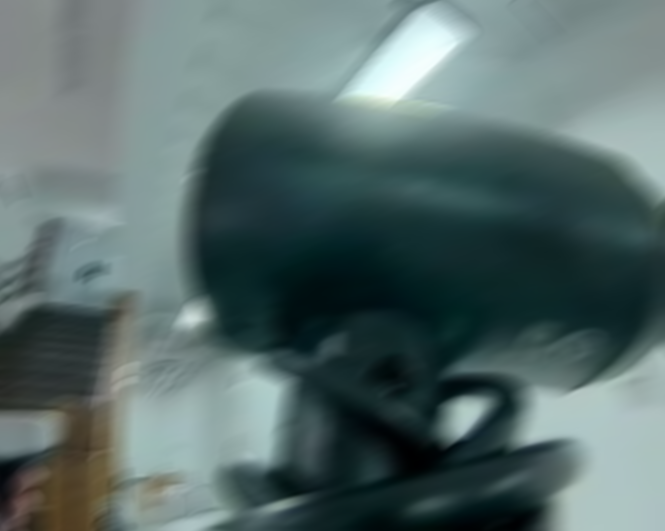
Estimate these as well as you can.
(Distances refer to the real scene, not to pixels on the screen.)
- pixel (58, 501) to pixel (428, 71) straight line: 1.7 meters.
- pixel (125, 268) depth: 2.6 meters.
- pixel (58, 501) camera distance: 0.7 meters.
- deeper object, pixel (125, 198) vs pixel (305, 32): Pixel (125, 198).
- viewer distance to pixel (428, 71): 1.1 meters.
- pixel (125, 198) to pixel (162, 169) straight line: 0.3 meters.
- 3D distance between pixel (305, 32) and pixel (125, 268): 2.1 meters.
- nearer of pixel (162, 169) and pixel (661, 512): Pixel (661, 512).
